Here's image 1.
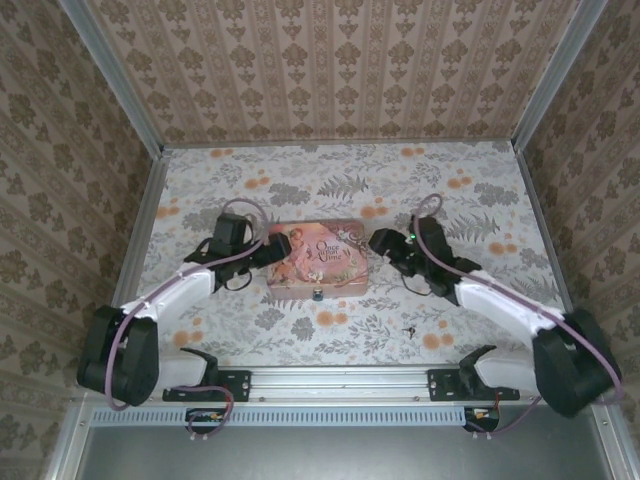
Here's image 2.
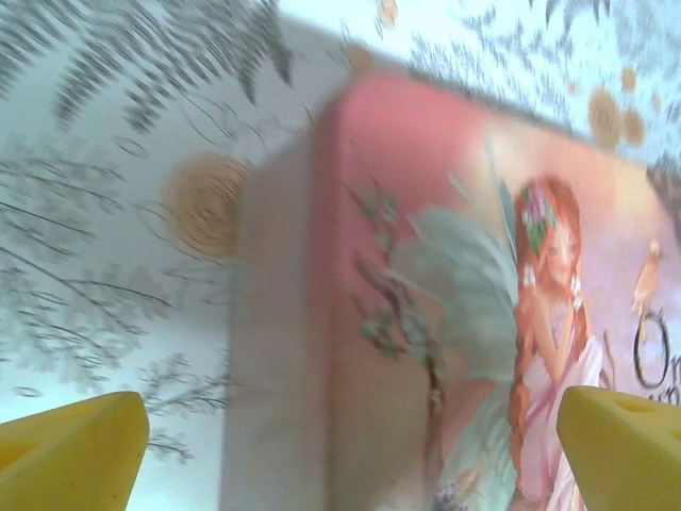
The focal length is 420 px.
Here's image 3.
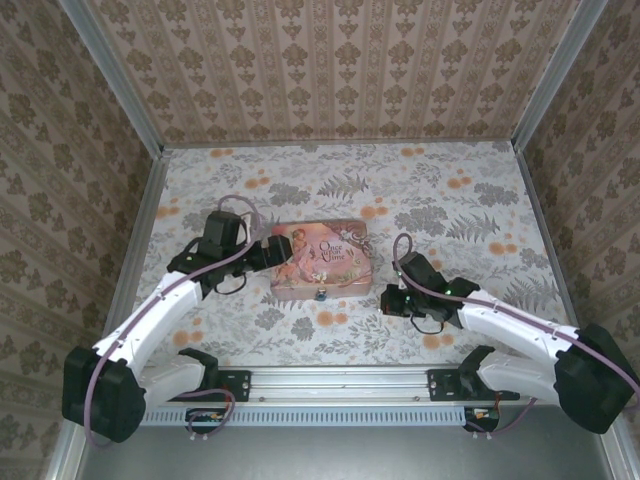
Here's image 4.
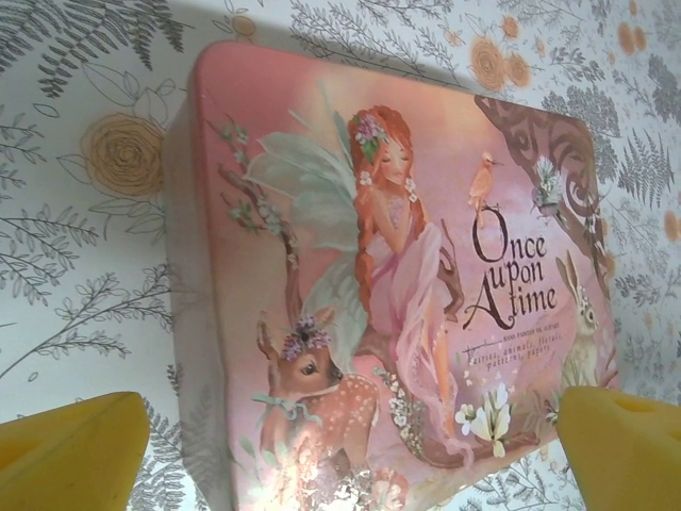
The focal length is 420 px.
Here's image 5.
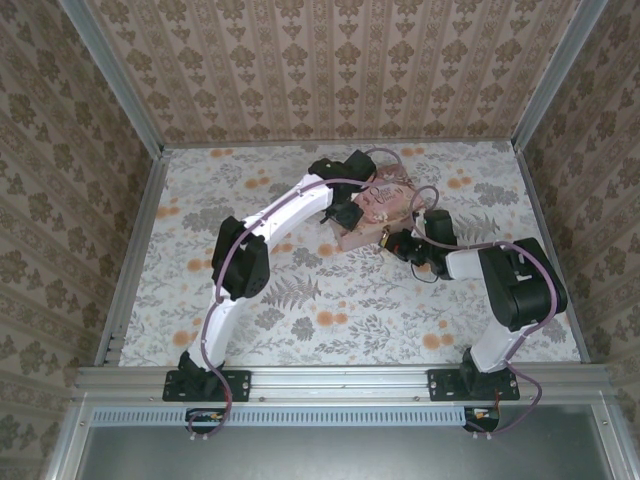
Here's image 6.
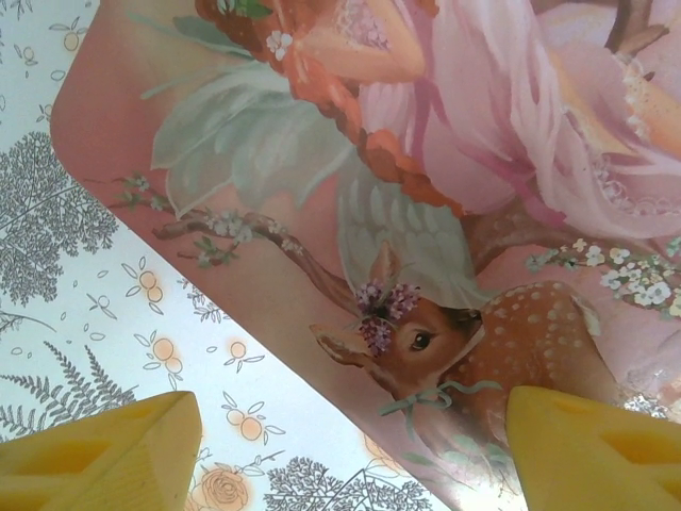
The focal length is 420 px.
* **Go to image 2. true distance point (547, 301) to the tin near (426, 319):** 4.7 centimetres
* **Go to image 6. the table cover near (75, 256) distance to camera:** 21.9 centimetres
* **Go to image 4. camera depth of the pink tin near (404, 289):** 16.7 centimetres
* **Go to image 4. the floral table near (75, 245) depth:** 17.9 centimetres
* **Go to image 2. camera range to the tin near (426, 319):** 9.5 centimetres
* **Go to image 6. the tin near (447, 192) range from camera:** 9.1 centimetres
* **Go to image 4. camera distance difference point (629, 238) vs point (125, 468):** 37.3 centimetres
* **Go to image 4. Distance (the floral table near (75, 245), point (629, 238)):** 51.9 centimetres
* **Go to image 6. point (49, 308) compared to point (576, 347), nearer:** point (576, 347)
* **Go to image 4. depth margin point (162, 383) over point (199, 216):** 6.1 centimetres
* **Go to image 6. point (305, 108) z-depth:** 9.4 centimetres
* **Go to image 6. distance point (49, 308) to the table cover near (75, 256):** 3.7 centimetres
